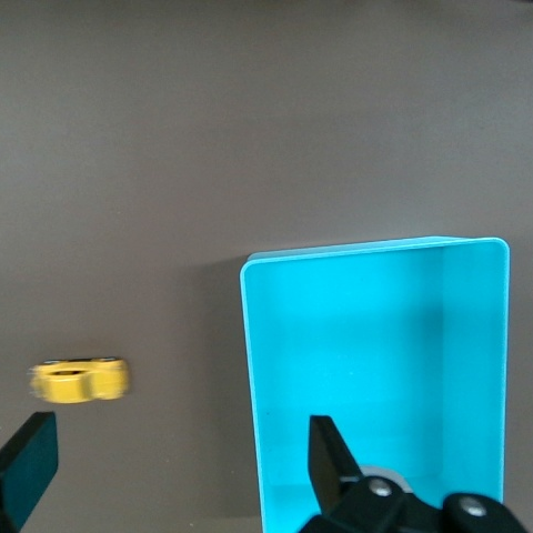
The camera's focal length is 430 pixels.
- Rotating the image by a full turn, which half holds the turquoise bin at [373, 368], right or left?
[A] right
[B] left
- [A]
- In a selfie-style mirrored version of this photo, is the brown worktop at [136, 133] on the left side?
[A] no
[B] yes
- [A]
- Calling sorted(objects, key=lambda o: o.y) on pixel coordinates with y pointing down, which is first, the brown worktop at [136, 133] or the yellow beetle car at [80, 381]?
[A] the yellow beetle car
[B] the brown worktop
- [B]
